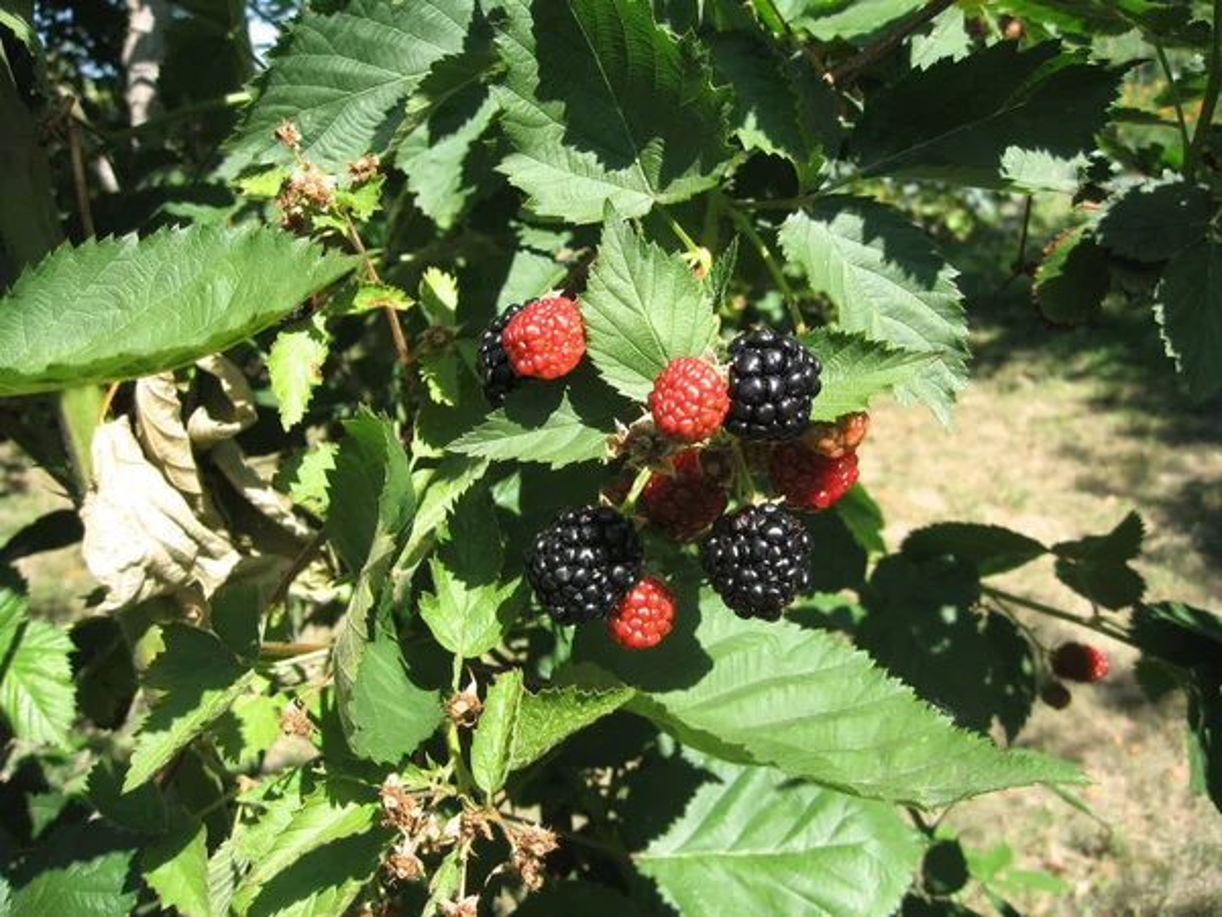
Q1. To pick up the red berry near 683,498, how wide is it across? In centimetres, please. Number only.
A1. 1.3

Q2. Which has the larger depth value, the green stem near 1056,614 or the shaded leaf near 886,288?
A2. green stem

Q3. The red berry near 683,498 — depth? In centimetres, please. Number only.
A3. 29.2

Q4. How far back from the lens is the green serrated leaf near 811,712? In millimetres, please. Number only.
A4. 324

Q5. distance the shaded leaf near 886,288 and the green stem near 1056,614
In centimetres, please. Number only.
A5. 17.9

